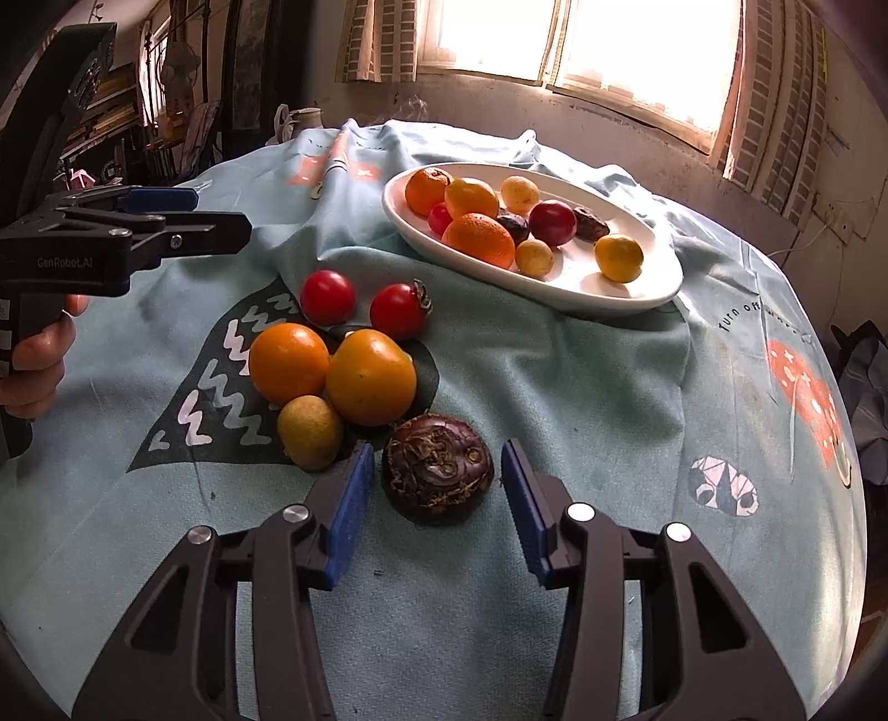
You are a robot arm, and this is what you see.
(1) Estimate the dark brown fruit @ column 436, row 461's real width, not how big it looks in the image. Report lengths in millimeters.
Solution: Roughly 41 millimeters
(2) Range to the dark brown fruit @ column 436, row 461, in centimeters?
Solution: Roughly 12 centimeters
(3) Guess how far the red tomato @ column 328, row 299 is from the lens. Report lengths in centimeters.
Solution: Roughly 17 centimeters
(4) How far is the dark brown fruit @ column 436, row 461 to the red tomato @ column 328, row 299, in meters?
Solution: Roughly 0.10 meters
